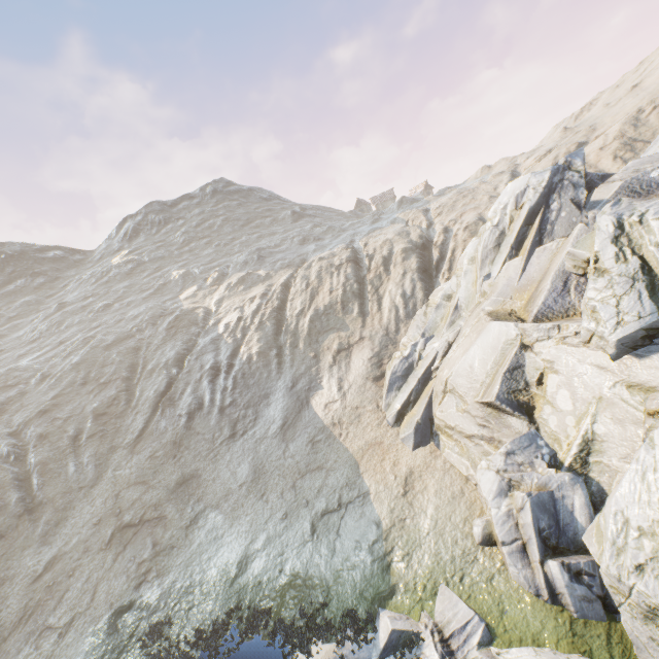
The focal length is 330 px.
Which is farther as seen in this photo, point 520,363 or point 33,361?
point 33,361

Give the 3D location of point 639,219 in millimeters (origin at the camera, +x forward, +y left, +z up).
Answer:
(11180, -10533, 3721)

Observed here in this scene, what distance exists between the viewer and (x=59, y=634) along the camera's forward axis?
15.5 meters

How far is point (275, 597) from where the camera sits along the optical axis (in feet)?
45.0

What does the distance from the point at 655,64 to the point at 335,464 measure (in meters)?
58.3

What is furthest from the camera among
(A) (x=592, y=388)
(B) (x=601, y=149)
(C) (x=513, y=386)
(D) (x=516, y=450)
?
(B) (x=601, y=149)

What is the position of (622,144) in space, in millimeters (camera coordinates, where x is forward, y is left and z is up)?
(25391, -22574, 14243)

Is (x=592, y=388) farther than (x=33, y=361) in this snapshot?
No

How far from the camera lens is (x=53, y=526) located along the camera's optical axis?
2150 centimetres

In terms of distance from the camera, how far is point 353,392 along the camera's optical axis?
23.5 m

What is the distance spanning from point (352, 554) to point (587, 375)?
11639 millimetres

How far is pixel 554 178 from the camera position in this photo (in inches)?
656

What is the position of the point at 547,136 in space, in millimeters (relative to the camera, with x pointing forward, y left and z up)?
(56438, -37302, 33069)

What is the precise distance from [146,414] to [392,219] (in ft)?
136

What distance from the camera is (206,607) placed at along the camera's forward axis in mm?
14508

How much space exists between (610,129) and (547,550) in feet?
120

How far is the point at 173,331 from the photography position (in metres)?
40.5

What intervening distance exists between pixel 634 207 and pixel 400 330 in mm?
15971

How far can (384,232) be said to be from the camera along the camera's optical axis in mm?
43625

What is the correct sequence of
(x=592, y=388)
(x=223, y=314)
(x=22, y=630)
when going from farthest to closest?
1. (x=223, y=314)
2. (x=22, y=630)
3. (x=592, y=388)

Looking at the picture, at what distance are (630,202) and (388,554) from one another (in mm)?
16999

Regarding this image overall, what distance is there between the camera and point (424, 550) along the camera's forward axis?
1280 centimetres

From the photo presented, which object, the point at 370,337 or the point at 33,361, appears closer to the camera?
the point at 370,337
